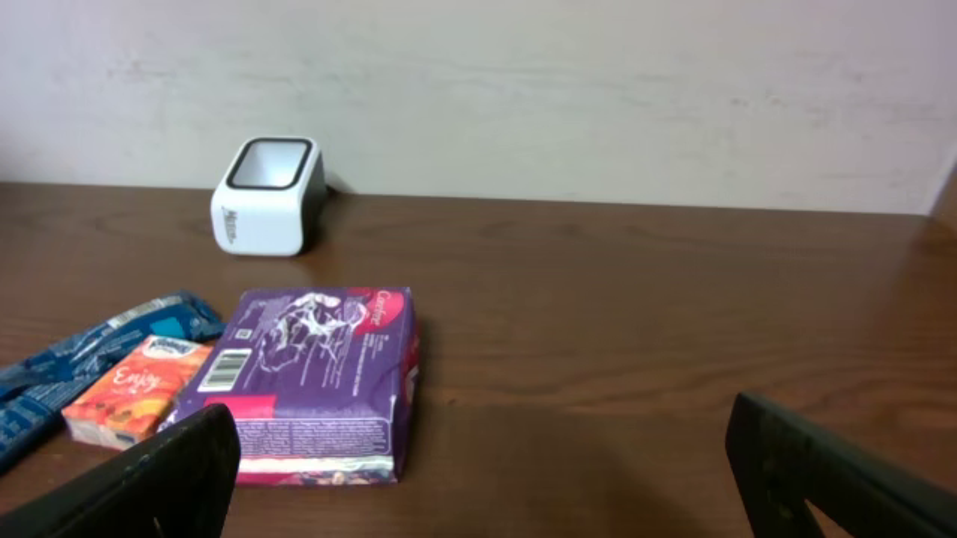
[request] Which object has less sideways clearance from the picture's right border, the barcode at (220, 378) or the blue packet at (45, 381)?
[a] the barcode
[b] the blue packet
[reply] a
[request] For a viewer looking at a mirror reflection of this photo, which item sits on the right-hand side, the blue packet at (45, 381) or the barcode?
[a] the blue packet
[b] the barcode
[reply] a
